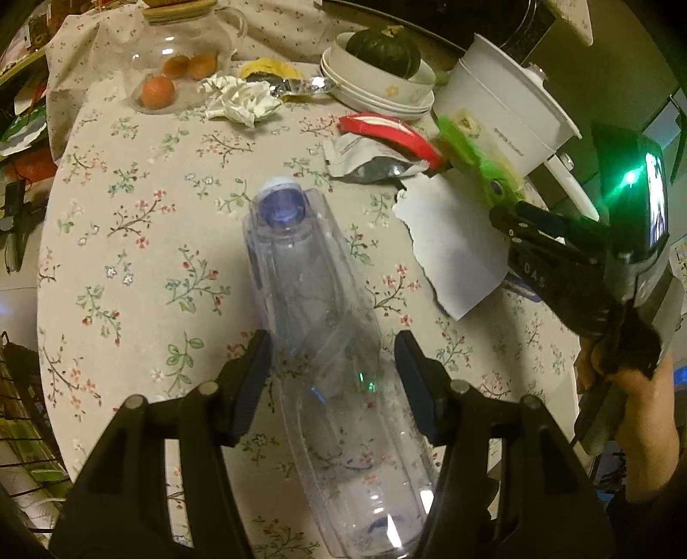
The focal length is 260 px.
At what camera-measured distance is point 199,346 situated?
0.150 metres

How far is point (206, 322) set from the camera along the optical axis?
0.158 m

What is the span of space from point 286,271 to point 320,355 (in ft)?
0.170

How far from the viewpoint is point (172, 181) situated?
0.186 meters

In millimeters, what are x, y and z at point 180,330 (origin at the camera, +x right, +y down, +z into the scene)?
(-100, 39, 149)

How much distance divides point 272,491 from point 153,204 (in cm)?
22.9

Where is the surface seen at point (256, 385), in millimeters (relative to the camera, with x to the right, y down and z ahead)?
(-27, 40, 84)

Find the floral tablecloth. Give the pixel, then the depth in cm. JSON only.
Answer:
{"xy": [129, 241], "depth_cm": 15.6}

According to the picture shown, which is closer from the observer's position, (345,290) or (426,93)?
(345,290)

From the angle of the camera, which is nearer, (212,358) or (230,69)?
(212,358)

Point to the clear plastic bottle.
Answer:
[326,327]

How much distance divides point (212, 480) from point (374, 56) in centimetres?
37.6

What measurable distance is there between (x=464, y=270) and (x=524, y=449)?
19.9 centimetres

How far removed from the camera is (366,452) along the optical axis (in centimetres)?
15.4

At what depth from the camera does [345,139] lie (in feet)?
0.811

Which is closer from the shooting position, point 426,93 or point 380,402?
point 380,402

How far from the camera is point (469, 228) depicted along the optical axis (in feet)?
0.760

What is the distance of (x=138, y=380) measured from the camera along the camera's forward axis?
0.411 ft

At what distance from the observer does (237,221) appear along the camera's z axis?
0.632 feet
